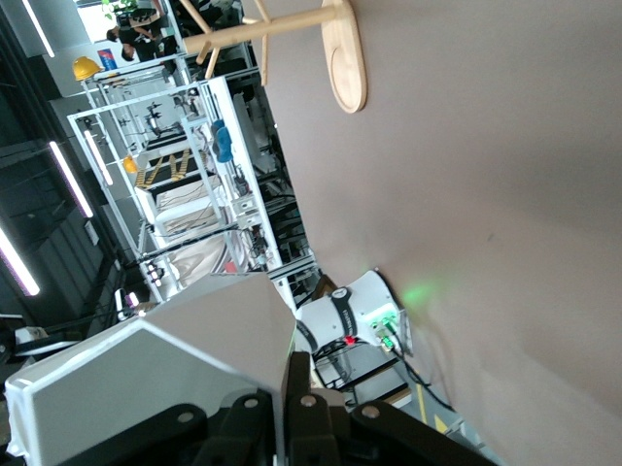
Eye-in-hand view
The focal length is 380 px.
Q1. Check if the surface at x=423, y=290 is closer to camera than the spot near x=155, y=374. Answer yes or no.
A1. No

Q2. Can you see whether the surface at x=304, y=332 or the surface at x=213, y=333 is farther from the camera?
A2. The surface at x=304, y=332

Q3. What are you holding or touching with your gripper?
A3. A pale, box-like object with flat sides.

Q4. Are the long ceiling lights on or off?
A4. The long ceiling lights are on.

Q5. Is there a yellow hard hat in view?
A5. Yes, there is.

